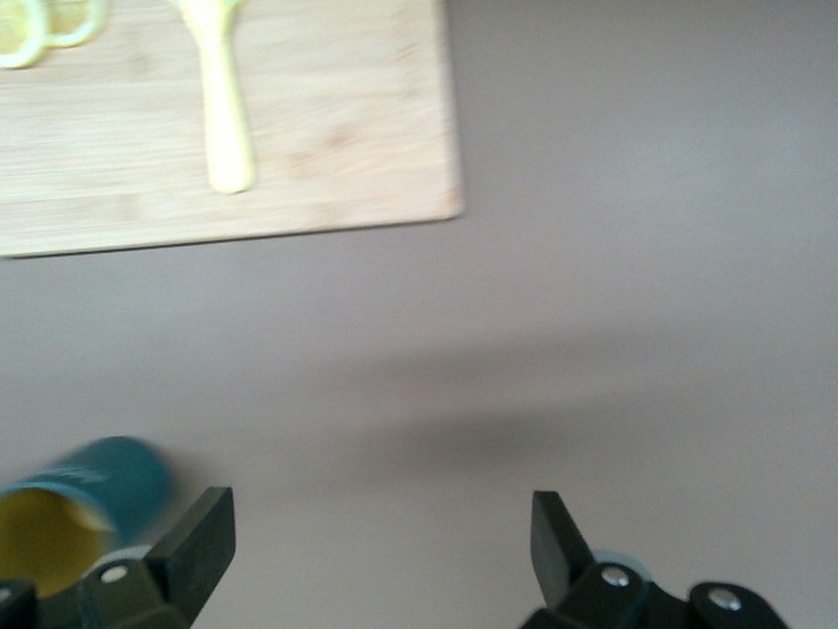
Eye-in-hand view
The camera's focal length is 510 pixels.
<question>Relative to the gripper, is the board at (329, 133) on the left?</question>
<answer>yes</answer>
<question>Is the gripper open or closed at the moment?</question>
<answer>It's open</answer>
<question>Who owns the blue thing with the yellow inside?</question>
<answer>I can't tell who owns it from a photo.</answer>
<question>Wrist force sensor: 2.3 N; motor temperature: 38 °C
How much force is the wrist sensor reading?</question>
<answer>The wrist force sensor reads 2.3 N.</answer>
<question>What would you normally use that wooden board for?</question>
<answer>Cutting or preparing food</answer>
